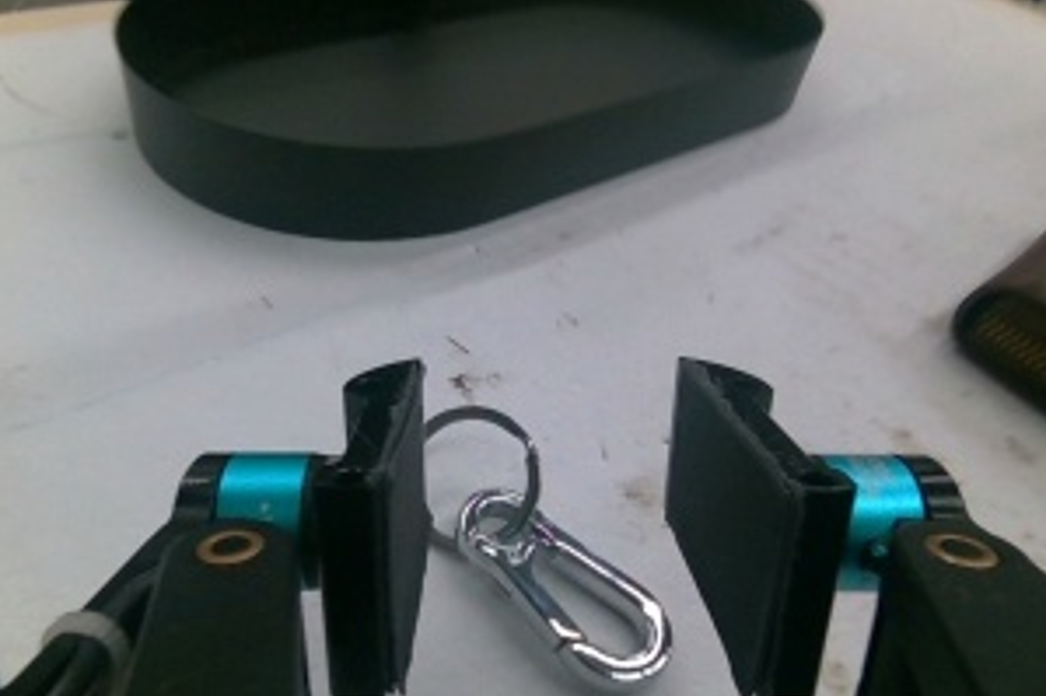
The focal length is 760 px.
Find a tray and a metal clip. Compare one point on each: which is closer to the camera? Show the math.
Tray: at (344, 117), depth ≈ 27.4 cm
Metal clip: at (505, 550), depth ≈ 15.0 cm
Depths: 15.0 < 27.4
Answer: metal clip
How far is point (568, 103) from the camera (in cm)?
30.5
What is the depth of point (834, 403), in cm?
20.0
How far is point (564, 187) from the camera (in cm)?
25.0
